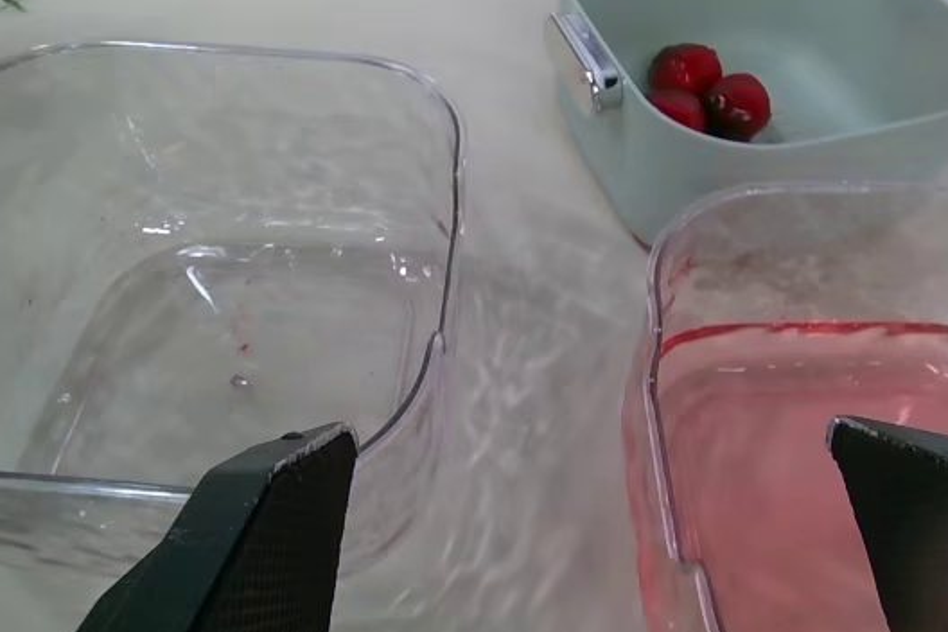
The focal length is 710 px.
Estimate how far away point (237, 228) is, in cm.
26.9
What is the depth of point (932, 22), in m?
0.283
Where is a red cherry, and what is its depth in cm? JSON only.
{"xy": [681, 67], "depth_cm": 32.1}
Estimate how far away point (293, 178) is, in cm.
28.0
